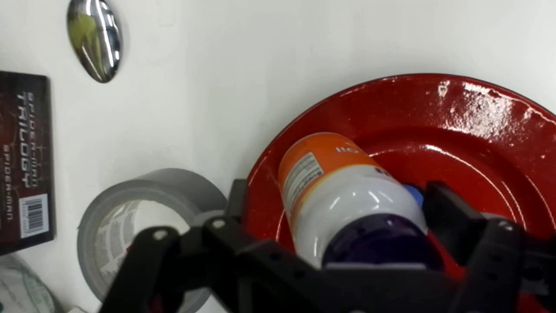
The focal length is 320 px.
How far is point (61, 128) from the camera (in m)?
0.27
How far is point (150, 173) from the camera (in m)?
0.25
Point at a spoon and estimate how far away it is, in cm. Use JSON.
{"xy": [93, 28], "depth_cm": 24.9}
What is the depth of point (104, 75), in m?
0.26
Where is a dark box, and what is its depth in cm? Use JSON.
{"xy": [26, 131], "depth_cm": 25.3}
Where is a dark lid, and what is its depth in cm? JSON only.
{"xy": [381, 239], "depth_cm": 12.3}
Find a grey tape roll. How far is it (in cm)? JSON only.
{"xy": [174, 187], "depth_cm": 22.3}
